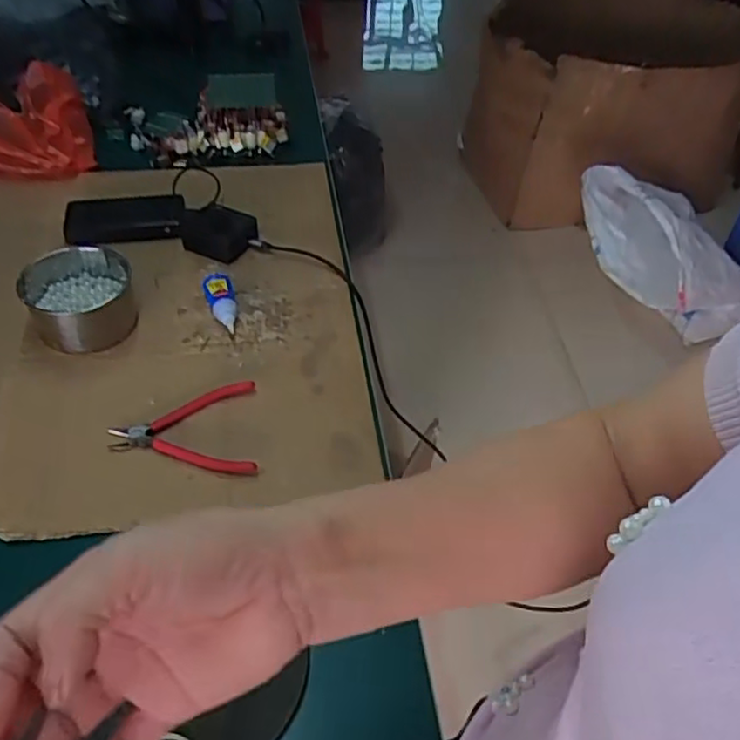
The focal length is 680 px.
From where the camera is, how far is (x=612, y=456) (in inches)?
13.92

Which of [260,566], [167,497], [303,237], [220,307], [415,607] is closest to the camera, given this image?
[260,566]

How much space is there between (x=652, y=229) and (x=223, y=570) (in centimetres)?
165.7

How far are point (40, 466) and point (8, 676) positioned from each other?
488 mm

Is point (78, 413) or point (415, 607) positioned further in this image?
point (78, 413)

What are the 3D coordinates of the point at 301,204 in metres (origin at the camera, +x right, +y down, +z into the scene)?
(-0.108, -0.260, 1.066)

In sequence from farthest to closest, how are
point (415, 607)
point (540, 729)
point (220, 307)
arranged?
point (220, 307) → point (540, 729) → point (415, 607)

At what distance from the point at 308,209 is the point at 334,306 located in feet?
0.845

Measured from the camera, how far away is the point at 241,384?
755 millimetres

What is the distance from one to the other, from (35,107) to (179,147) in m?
0.246

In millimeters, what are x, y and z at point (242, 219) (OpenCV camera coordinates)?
(-188, -222, 997)

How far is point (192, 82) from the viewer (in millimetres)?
1624

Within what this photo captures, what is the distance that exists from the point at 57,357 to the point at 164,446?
0.687ft

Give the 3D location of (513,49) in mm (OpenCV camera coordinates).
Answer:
(526, -1174, 2510)

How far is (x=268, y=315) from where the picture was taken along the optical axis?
0.872 meters

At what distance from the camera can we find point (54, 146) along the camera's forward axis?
3.686ft

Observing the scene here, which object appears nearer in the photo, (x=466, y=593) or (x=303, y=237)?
(x=466, y=593)

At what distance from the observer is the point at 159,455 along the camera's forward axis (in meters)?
0.696

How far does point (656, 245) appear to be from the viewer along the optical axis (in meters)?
1.667

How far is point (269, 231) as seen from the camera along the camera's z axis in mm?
1014

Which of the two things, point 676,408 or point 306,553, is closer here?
point 306,553

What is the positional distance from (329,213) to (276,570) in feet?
2.830

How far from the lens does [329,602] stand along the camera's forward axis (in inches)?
10.43
